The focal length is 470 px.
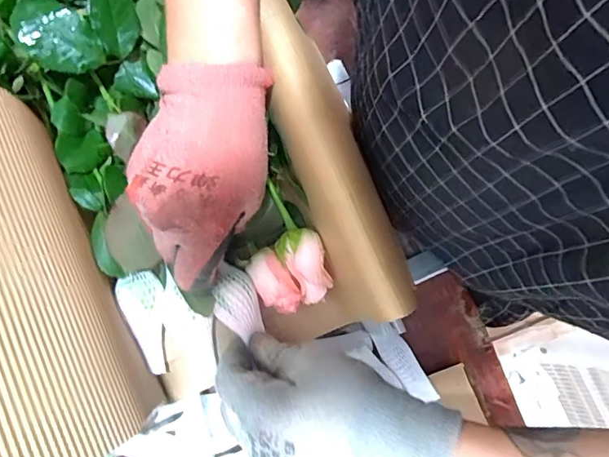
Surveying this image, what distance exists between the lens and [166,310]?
0.315 meters

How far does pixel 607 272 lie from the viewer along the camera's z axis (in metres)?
0.197

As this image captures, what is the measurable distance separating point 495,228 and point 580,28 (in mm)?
125

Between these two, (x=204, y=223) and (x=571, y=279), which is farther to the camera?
(x=204, y=223)

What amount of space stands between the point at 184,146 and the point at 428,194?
0.465 feet

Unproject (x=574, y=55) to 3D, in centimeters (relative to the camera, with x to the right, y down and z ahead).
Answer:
(8.4, -5.4, 15.6)

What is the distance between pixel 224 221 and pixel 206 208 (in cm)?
1.3

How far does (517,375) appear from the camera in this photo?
4.025 ft

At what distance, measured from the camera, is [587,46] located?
0.152 metres

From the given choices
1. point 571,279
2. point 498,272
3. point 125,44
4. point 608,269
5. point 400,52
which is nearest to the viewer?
point 608,269

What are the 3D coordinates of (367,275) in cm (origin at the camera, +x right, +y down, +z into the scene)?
(3.6, 2.8, 28.0)

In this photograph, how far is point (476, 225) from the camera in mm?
268

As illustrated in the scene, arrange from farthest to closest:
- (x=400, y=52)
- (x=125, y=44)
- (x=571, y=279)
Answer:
(x=125, y=44), (x=400, y=52), (x=571, y=279)

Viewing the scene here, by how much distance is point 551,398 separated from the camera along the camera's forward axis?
46.42 inches

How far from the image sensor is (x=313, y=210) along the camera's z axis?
1.035 ft

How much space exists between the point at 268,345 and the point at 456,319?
0.707 ft

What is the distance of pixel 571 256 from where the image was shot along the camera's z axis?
0.716ft

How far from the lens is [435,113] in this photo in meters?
0.226

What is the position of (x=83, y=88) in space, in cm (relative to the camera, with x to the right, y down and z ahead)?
(-15.5, -9.8, 32.0)

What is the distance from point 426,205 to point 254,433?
0.164 m

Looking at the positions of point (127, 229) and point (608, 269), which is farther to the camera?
point (127, 229)

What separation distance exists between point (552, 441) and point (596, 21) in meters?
0.193

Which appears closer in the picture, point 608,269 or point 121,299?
point 608,269
